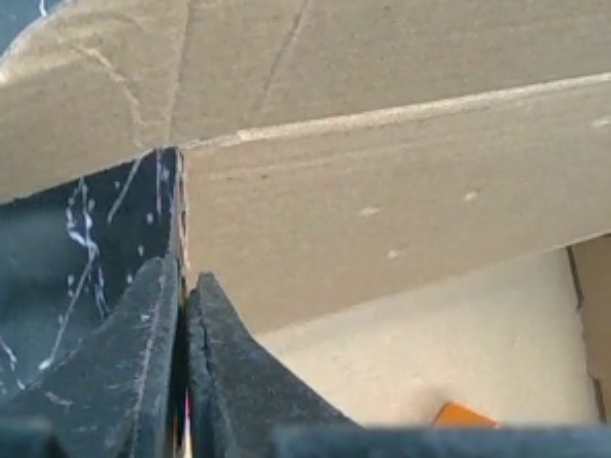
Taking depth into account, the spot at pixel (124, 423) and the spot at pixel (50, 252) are nineteen centimetres apart.
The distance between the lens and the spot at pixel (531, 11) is fourteen centimetres.
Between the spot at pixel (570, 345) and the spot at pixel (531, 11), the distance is twenty-two centimetres.
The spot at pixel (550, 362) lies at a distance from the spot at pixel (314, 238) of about seventeen centimetres.
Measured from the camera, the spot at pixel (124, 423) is eight centimetres away.
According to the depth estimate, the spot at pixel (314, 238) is nineteen centimetres from the camera.
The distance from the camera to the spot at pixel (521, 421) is thirty-two centimetres.
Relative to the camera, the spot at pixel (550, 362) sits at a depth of thirty-three centimetres.
